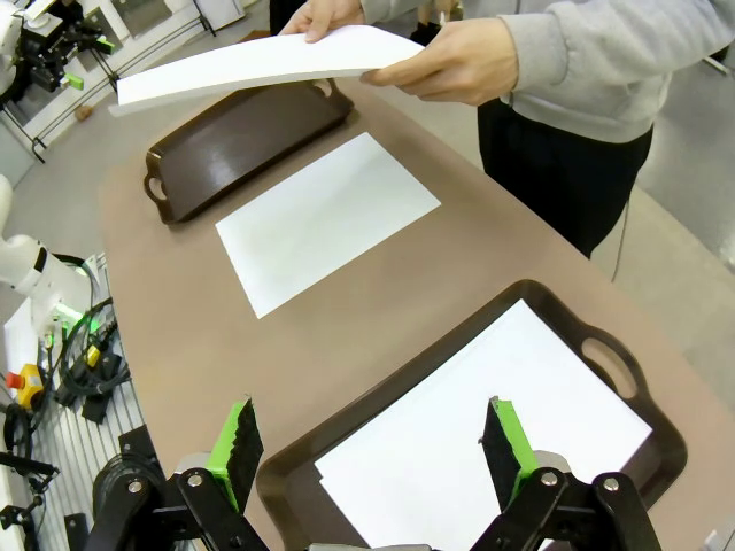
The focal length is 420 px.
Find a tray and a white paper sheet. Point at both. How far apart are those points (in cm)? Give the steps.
Tray: pixel (304, 513), depth ≈ 39.8 cm
White paper sheet: pixel (353, 198), depth ≈ 60.5 cm
Offset in the image plane ≈ 37.9 cm
Depth offset = 60.5 - 39.8 = 20.7 cm
Distance = √(offset in the image plane² + depth offset²) = √(37.9² + 20.7²) = 43.2 cm
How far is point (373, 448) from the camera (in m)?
0.42
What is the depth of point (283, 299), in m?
0.55
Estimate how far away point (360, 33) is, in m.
0.42
